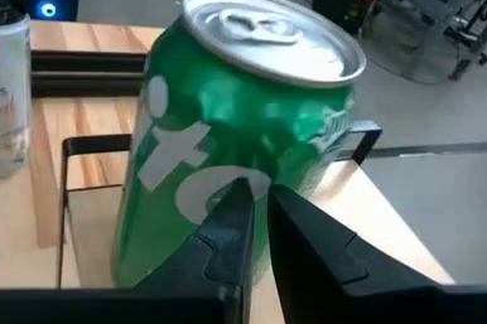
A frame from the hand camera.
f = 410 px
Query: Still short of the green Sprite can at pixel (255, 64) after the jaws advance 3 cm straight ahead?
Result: Nope
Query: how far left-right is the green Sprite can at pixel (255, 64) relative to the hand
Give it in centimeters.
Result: 0.5 cm left
